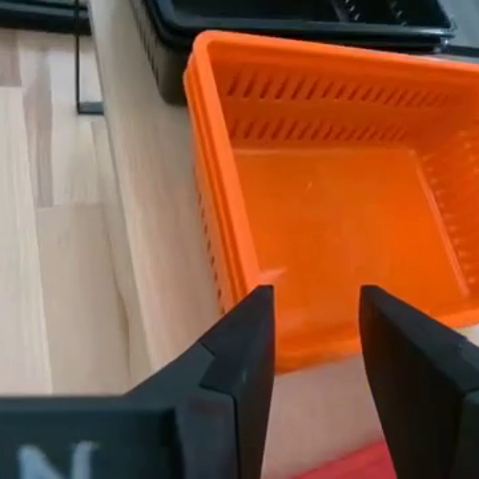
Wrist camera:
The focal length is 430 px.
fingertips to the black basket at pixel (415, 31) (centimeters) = 18.6
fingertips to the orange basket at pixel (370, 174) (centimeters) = 15.0
